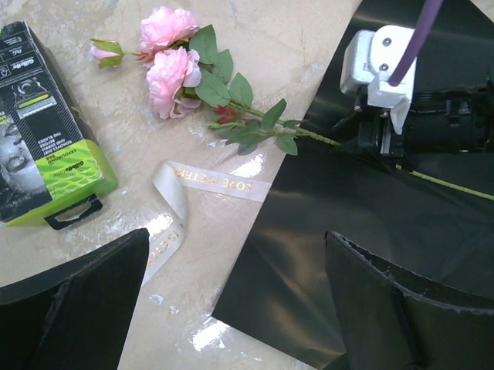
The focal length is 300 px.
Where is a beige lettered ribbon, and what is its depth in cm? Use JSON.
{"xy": [174, 175], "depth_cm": 32.8}
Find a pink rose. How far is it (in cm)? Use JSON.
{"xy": [175, 71], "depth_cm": 30.8}
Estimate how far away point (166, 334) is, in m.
0.33
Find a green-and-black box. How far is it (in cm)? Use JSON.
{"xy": [55, 167], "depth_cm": 28.2}
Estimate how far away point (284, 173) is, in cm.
36.4
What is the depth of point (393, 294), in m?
0.08
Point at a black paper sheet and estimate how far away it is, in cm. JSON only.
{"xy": [431, 229], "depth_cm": 37.9}
